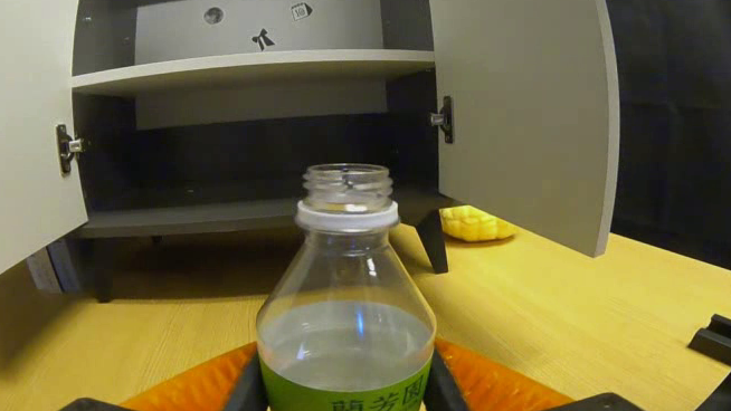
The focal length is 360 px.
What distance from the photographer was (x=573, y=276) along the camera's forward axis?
43.0cm

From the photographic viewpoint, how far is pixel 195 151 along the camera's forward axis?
0.592 meters

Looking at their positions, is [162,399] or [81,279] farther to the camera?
[81,279]

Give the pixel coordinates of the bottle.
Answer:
(345, 361)

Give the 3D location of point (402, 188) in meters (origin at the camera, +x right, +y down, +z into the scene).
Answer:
(0.051, -0.026, 0.478)

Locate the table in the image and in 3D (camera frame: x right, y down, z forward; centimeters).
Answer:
(580, 327), at (23.6, 15.7, 32.1)

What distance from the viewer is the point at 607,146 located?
7.58 inches

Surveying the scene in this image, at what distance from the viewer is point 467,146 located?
36.4 centimetres

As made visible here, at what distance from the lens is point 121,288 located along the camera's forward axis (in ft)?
1.354

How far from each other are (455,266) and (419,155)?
18.5cm

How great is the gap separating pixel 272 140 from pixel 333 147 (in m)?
0.117

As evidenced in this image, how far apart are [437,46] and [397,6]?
0.775 ft

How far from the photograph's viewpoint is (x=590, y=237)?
218 millimetres

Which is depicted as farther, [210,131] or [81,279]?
[210,131]

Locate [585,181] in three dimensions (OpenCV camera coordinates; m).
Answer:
(0.155, -0.016, 0.218)

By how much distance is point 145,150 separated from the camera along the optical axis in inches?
22.12

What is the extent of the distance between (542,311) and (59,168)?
0.575m

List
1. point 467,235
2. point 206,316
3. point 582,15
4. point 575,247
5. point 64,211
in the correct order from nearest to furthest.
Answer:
point 582,15 < point 575,247 < point 64,211 < point 206,316 < point 467,235

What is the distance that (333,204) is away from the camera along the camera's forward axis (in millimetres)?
107
